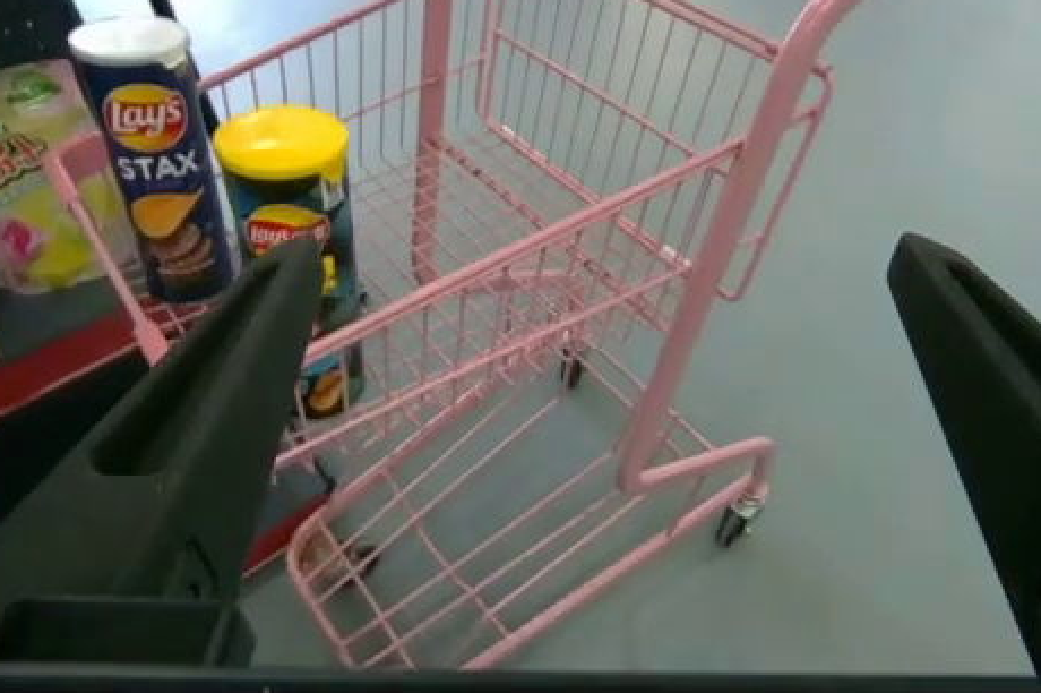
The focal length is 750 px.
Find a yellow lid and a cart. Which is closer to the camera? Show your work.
Yellow lid: pixel (284, 141), depth ≈ 39.4 cm
Cart: pixel (571, 114), depth ≈ 182.6 cm
Compare the depths: 39.4 < 182.6
Closer to the camera: yellow lid
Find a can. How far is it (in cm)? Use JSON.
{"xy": [132, 60], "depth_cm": 46.1}
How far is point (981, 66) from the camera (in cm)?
196.9
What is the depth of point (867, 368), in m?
1.291
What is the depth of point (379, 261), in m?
1.492
